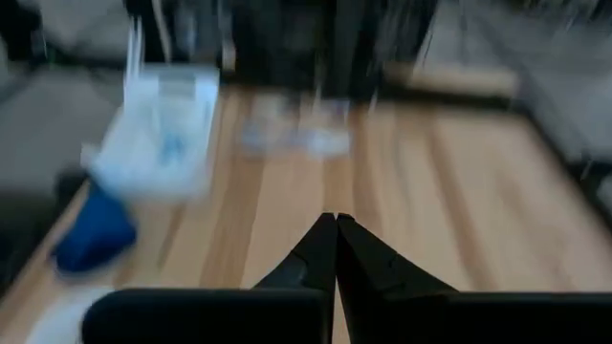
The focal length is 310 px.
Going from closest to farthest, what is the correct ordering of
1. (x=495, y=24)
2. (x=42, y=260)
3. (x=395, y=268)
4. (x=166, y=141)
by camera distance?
1. (x=395, y=268)
2. (x=42, y=260)
3. (x=166, y=141)
4. (x=495, y=24)

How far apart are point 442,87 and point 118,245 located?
2.083ft

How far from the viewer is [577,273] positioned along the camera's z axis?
38.1 centimetres

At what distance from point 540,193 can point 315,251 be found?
1.754 ft

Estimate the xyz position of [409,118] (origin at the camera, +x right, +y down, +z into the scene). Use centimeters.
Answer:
(19.3, -10.0, 57.6)

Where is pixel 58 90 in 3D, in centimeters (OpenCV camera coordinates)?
(-150.7, -50.3, 187.3)

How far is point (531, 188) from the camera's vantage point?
0.478 meters

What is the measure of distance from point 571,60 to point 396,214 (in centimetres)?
348.9

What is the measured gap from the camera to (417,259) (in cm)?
37.7

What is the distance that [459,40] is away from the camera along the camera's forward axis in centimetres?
290.9

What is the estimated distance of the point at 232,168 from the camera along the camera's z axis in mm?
452

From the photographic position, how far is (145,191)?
0.390 meters

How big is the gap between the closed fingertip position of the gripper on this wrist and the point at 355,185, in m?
0.347

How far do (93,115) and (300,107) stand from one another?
1.689 metres

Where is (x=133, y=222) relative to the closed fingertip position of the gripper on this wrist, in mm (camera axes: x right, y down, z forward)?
(-202, 36, 232)

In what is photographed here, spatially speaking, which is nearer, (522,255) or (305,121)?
(522,255)

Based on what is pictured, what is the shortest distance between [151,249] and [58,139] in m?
1.666

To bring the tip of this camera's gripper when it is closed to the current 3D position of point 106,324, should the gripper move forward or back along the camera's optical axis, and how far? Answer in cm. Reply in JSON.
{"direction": "back", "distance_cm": 7.4}

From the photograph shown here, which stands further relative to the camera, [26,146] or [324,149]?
[26,146]

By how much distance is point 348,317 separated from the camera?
84mm

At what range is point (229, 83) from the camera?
600 mm

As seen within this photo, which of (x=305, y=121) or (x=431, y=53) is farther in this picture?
(x=431, y=53)

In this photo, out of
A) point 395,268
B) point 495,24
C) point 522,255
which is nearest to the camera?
point 395,268

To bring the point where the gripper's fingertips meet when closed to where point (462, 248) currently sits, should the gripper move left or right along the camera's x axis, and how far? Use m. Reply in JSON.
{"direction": "right", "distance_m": 0.188}

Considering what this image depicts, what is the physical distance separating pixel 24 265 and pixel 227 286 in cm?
21.7

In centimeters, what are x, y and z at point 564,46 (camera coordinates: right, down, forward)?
(253.9, -124.2, 302.0)

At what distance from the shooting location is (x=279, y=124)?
53.0 cm
